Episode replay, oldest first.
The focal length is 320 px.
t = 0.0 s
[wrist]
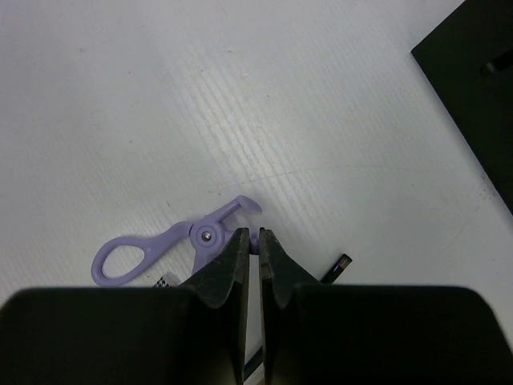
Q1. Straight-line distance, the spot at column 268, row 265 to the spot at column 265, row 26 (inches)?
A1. Roughly 5.8 inches.

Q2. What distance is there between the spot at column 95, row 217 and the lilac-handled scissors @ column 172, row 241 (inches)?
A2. Roughly 1.8 inches.

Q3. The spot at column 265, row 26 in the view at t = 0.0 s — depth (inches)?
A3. Roughly 7.2 inches.

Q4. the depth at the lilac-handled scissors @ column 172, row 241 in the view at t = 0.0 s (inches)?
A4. Roughly 7.0 inches.

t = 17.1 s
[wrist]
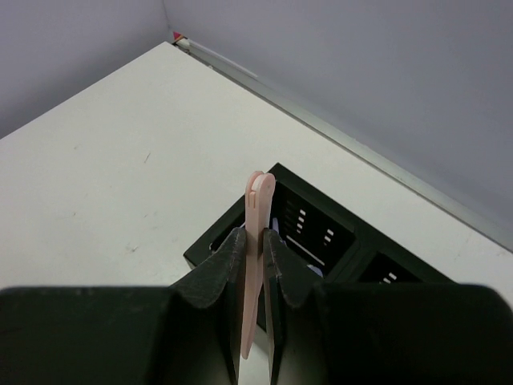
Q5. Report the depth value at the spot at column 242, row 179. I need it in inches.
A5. Roughly 16.2 inches.

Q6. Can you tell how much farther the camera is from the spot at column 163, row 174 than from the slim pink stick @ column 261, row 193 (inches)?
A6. Roughly 10.8 inches.

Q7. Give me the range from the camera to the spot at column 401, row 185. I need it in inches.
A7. Roughly 15.9 inches.

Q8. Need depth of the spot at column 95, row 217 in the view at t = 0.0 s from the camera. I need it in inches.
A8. Roughly 7.0 inches.

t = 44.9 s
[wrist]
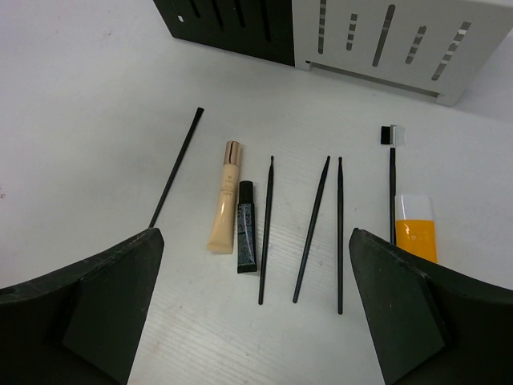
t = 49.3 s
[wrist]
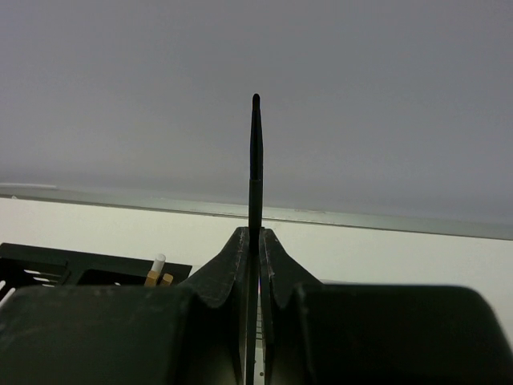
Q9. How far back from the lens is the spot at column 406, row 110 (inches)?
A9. Roughly 12.1 inches.

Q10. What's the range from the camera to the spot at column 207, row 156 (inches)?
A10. Roughly 16.5 inches.

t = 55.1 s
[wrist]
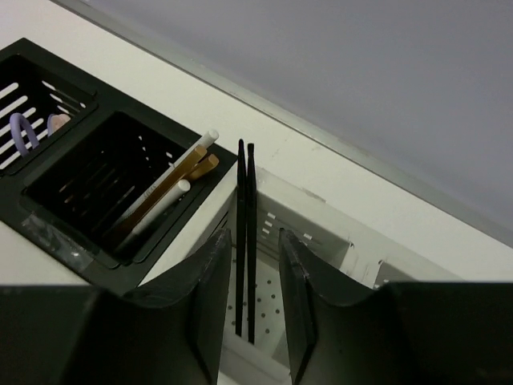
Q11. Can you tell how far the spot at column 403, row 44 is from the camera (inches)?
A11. Roughly 11.0 inches.

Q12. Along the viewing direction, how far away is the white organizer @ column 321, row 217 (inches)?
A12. Roughly 7.3 inches.

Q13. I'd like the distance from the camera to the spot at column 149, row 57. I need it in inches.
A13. Roughly 16.5 inches.

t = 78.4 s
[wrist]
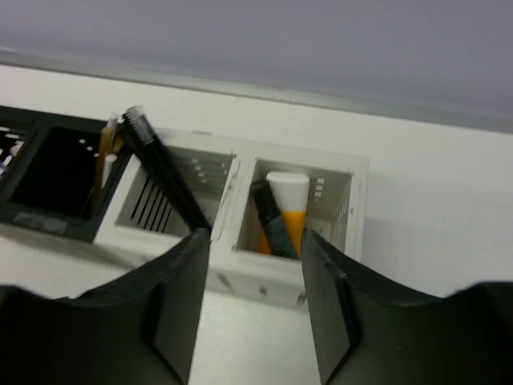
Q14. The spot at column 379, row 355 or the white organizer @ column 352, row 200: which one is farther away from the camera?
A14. The white organizer @ column 352, row 200.

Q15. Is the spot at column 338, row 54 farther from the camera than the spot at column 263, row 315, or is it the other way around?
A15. The spot at column 338, row 54.

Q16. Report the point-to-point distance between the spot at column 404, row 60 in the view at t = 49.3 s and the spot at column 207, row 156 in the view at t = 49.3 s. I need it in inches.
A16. Roughly 9.8 inches.

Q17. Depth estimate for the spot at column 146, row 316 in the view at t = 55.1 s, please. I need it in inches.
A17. Roughly 1.7 inches.

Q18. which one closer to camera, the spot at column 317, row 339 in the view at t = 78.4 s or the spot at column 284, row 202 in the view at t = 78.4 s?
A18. The spot at column 317, row 339 in the view at t = 78.4 s.

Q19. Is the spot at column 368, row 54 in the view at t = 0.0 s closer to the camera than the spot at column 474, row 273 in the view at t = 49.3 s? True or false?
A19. True.

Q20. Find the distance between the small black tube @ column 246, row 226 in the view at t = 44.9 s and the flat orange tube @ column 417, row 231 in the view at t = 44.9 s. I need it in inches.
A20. Roughly 6.5 inches.

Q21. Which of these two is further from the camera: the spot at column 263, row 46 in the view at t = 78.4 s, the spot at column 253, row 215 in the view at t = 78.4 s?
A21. The spot at column 263, row 46 in the view at t = 78.4 s.

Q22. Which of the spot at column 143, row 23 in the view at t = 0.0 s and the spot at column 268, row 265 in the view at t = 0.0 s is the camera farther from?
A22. The spot at column 143, row 23 in the view at t = 0.0 s.

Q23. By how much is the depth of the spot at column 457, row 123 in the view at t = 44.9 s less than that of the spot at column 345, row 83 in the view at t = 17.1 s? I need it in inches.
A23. 2.8 inches.

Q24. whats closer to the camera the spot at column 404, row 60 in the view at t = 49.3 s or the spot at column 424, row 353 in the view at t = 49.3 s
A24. The spot at column 424, row 353 in the view at t = 49.3 s.

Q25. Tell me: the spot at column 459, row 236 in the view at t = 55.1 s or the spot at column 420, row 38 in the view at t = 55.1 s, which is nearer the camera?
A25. The spot at column 420, row 38 in the view at t = 55.1 s.

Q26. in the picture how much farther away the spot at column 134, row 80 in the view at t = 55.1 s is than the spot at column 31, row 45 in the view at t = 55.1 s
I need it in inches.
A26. Roughly 6.8 inches.

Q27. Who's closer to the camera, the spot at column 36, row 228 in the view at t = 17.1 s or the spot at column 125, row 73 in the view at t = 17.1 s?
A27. The spot at column 36, row 228 in the view at t = 17.1 s.

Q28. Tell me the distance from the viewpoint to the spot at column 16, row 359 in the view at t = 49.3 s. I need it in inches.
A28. Roughly 1.2 inches.

